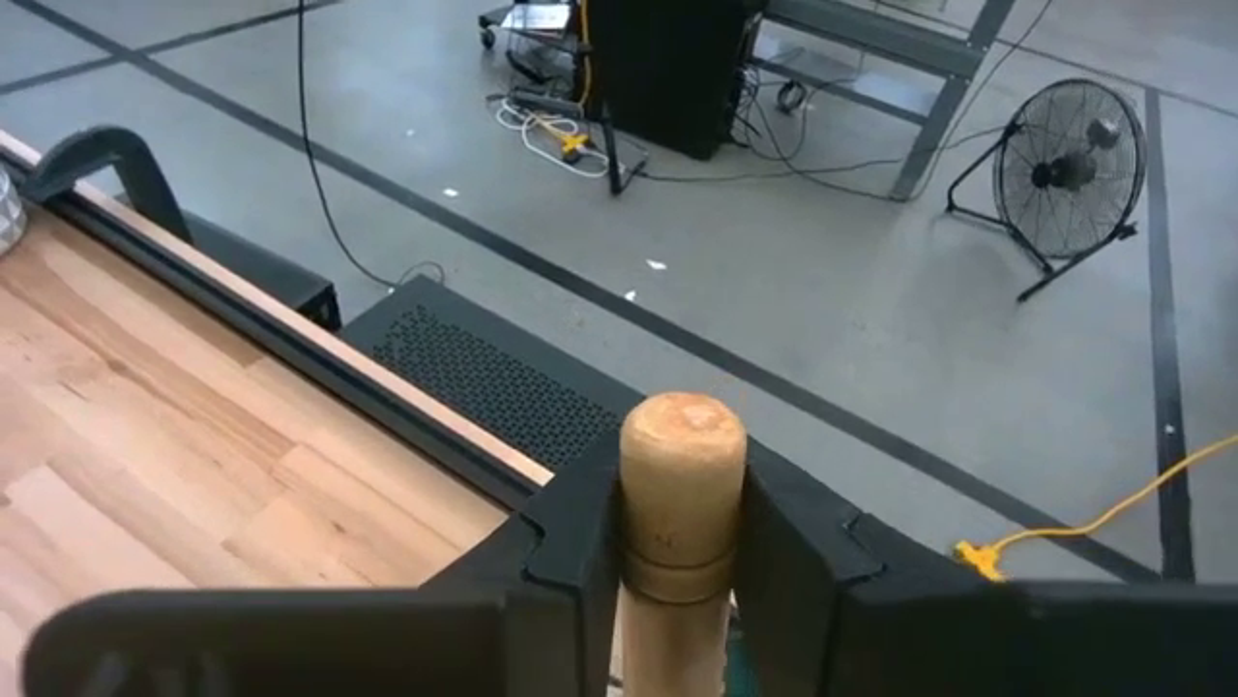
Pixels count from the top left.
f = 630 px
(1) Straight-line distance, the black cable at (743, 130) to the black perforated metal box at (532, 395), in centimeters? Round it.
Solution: 225 cm
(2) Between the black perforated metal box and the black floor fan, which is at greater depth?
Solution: The black floor fan
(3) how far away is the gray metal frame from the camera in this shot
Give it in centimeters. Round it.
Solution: 201 cm
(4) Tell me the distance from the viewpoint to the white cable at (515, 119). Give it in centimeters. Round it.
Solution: 244 cm
